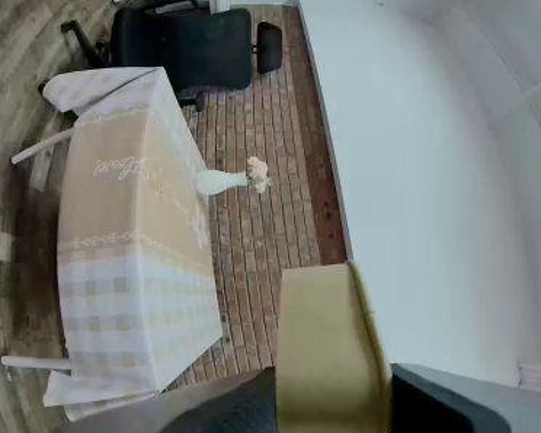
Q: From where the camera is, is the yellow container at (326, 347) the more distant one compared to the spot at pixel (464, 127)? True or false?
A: false
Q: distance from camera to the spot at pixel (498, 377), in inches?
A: 29.0 in
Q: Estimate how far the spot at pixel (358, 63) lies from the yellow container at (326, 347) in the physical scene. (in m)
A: 2.053 m
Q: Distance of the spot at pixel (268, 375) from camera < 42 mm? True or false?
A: false
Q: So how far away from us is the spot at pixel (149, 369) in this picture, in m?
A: 0.352 m
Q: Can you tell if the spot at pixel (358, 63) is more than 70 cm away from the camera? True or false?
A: true
